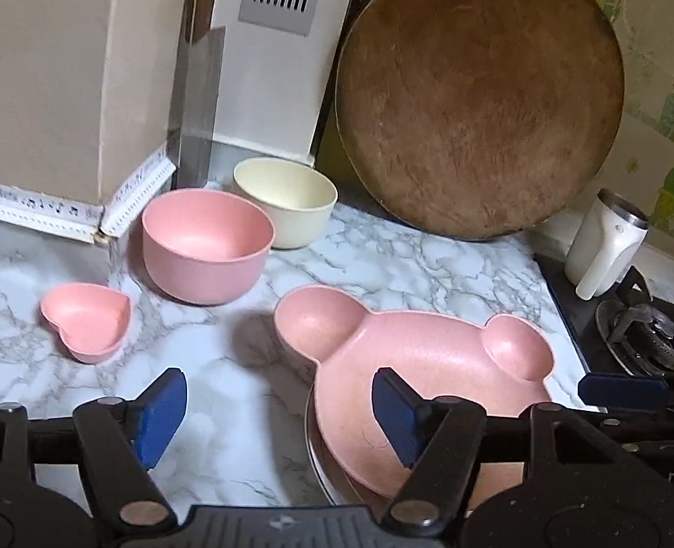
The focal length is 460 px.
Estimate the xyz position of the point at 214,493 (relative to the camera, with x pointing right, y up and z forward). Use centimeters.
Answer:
(-7.1, -13.4, 25.1)

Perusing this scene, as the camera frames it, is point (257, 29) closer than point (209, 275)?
No

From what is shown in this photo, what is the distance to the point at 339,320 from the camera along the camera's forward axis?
0.344 meters

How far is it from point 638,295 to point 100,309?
2.233 ft

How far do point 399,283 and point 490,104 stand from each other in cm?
23.7

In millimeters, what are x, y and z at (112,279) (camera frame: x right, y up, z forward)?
(-183, -5, 345)

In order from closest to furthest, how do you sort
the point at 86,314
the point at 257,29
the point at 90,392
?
the point at 90,392
the point at 86,314
the point at 257,29

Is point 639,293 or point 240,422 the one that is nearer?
point 240,422

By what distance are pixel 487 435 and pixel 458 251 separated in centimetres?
52.6

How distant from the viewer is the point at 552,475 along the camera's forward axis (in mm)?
66

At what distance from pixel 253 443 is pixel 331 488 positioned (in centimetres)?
6.7

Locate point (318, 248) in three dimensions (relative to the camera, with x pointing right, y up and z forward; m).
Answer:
(-0.020, 0.028, 0.505)

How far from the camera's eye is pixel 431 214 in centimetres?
59.2

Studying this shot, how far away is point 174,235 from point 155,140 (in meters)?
0.094

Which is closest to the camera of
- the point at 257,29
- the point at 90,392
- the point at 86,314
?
the point at 90,392

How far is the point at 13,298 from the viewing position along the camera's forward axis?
0.310m

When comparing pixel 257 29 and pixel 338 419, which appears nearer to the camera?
pixel 338 419

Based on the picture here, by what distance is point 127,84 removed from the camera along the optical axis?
298mm

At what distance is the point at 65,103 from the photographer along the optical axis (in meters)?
0.268

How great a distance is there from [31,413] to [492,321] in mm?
361

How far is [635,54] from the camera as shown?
0.563 m

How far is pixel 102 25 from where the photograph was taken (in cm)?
23.8

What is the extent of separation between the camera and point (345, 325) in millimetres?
345
